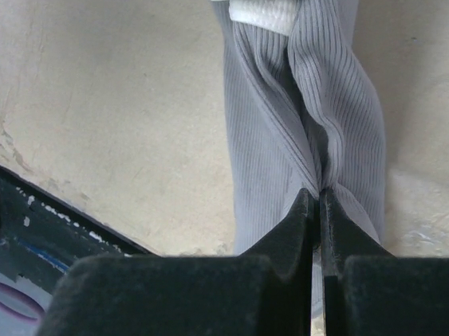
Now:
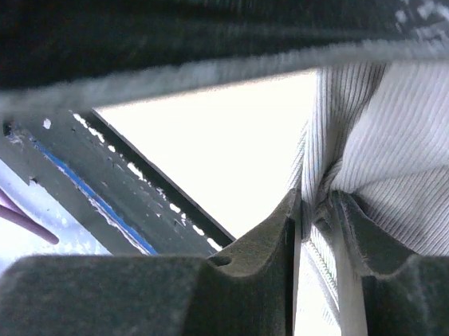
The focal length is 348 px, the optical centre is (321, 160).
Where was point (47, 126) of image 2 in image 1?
[27, 223]
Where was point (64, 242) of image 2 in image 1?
hidden
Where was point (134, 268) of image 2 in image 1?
on the gripper
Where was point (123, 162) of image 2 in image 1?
[86, 233]
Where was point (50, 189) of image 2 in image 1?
[34, 278]
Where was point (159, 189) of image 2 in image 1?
[115, 245]
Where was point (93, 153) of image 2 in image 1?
[63, 233]
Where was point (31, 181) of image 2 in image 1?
[18, 276]
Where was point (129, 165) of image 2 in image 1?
[90, 233]
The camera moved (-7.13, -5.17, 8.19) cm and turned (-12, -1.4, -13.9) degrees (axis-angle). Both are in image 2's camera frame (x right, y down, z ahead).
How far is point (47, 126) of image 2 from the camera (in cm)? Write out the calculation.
Match in image 1: (27, 223)
Lens distortion: too large to triangulate
Estimated depth ≈ 24.8 cm
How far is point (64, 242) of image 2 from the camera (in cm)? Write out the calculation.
Match in image 1: hidden, so can't triangulate
Estimated depth ≈ 32.4 cm
